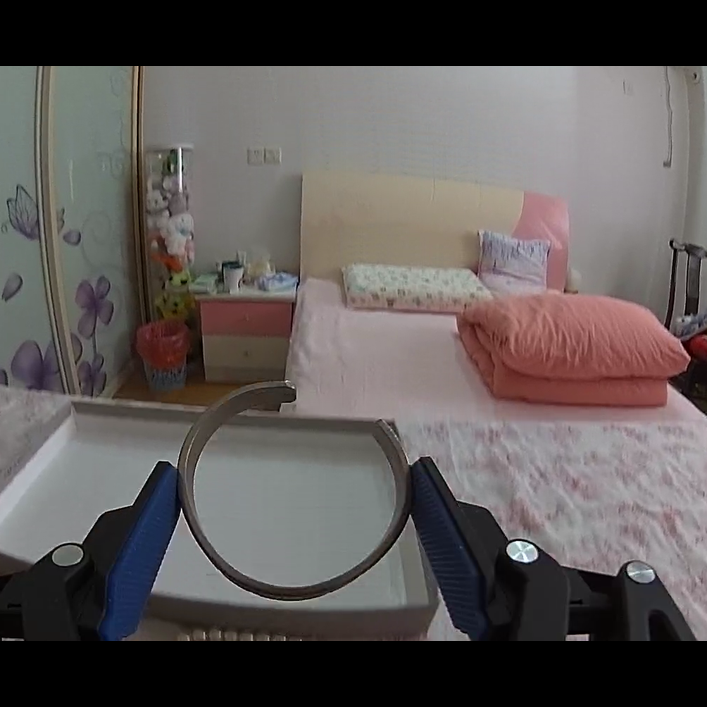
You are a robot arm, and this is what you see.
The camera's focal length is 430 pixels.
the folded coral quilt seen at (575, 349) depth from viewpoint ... 1.11 meters
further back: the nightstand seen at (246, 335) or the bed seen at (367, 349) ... the nightstand
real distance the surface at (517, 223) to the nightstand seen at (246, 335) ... 1.54 meters
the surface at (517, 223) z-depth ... 2.17 meters
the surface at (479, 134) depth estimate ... 2.06 meters
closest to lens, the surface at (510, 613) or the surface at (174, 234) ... the surface at (510, 613)
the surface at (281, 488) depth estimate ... 0.34 meters
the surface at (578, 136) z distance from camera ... 2.07 meters
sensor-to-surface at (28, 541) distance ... 0.23 meters
